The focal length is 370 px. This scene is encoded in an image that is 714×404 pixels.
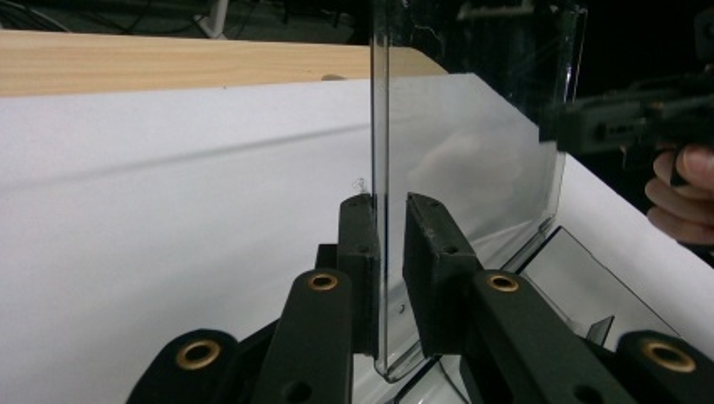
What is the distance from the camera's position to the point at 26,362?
118 mm

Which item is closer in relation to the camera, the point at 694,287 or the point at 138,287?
the point at 138,287

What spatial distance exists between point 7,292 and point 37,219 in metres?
0.03

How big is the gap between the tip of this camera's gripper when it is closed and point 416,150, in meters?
0.04

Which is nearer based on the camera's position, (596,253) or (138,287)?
(138,287)

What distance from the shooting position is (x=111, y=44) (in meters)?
0.27

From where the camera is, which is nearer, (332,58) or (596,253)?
(596,253)

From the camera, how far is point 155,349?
0.444 feet

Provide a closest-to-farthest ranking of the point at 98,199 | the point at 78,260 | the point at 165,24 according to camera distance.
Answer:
1. the point at 78,260
2. the point at 98,199
3. the point at 165,24

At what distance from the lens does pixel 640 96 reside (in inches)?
8.86

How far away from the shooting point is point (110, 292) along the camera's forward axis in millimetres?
141

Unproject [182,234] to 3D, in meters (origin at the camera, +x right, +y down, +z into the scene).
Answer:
(-0.082, 0.015, 0.170)

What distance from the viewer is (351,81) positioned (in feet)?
1.15

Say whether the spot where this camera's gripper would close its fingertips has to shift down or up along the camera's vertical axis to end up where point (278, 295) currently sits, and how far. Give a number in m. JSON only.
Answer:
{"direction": "down", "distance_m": 0.036}

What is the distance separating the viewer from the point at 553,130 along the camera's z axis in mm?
218

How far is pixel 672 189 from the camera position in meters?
0.23

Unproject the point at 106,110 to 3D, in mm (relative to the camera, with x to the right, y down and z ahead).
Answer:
(-138, -51, 200)

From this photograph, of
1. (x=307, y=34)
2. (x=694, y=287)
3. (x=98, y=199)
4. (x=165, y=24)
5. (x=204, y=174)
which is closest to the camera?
(x=98, y=199)

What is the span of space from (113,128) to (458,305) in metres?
0.20

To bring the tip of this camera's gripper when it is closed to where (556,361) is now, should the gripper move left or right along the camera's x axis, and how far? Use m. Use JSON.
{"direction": "right", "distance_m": 0.019}

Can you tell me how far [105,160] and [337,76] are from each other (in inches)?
10.53

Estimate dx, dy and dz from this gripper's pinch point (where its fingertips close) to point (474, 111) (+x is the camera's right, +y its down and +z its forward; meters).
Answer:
(0.046, -0.050, 0.059)

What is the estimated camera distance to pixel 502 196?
0.20 metres

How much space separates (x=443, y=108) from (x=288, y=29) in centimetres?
212.2

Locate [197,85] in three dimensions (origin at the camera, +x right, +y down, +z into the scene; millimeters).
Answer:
(-125, -92, 284)

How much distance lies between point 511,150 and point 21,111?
0.822 ft

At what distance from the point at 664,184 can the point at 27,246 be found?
1.147 ft
